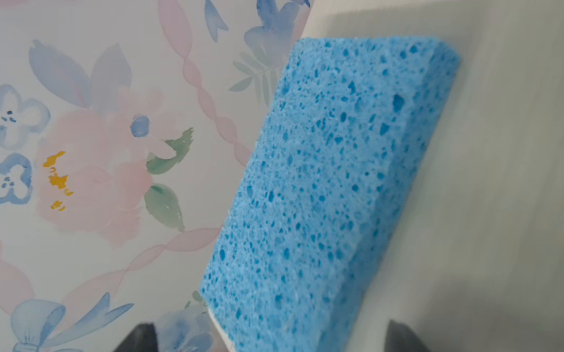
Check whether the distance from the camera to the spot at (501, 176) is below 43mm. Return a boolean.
false
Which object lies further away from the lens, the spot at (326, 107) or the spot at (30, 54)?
The spot at (30, 54) is further.
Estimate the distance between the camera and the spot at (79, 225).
Its depth is about 490mm.
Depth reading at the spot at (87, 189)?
Somewhere near 483mm.
